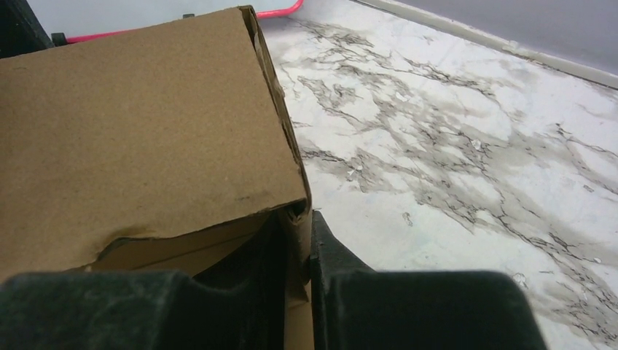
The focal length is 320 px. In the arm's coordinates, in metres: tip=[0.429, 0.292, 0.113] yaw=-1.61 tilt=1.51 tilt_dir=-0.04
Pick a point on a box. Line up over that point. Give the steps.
Box: pixel (151, 163)
Spot straight below the gripper: (309, 282)
Gap right in the picture ≈ -0.025 m
Gap up in the picture ≈ -0.032 m (as if seen from straight overhead; perspective puts the point's pixel above the landing spot)
Picture right, in the arm's axes = (cos(yaw), sin(yaw)) = (cos(-1.61), sin(-1.61)) = (-0.039, -0.999)
Picture up, in the arm's axes = (-sin(yaw), cos(yaw)) = (0.999, -0.039)
Move = gap right · picture right + gap up · picture up = -0.025 · (-0.039, -0.999) + (-0.032) · (0.999, -0.039) = (-0.031, 0.026) m
New position = tip + move = (0.429, 0.292) + (-0.031, 0.026) = (0.398, 0.318) m
Length of the move = √((-0.031)² + 0.026²) = 0.040 m
Lined up before moving (within 0.02 m)? 0.040 ≥ 0.02, so no
